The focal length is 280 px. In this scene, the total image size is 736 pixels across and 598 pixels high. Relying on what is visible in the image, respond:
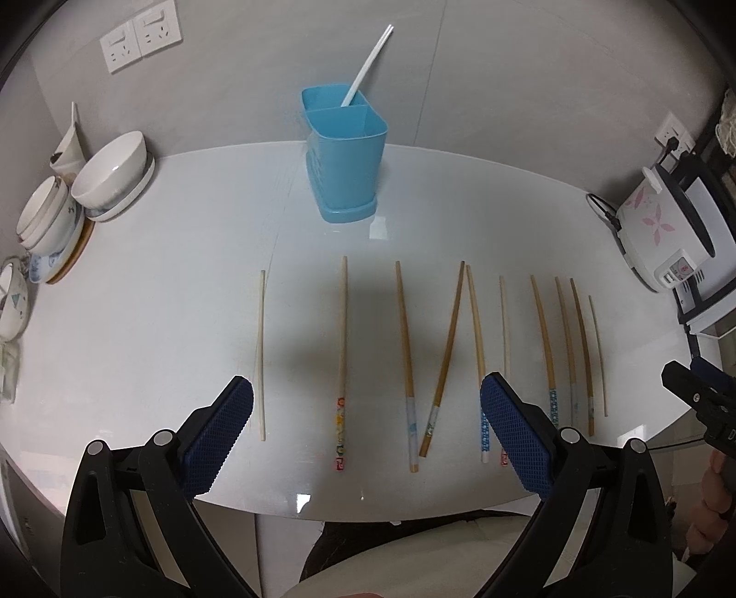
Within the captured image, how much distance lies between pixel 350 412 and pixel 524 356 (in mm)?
220

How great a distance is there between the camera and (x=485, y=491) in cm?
23.8

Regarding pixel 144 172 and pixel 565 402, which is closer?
pixel 565 402

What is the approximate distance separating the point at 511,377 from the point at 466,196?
28.6 cm

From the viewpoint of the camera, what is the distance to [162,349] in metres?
0.276

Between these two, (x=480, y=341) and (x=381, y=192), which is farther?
(x=381, y=192)

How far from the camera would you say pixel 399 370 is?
0.291 meters

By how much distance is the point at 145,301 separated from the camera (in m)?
0.299

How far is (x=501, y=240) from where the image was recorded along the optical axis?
1.249 ft

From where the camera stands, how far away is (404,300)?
326 millimetres

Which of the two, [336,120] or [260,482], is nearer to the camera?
[260,482]

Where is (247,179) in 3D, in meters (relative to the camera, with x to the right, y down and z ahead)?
(-0.189, -0.198, 0.398)

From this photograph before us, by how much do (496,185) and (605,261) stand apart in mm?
267

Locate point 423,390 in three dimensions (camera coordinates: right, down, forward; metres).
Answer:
(0.062, 0.092, 0.284)

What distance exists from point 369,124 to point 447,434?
0.377 metres

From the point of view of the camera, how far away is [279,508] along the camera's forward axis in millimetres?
220

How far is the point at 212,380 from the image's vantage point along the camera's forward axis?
26.9cm
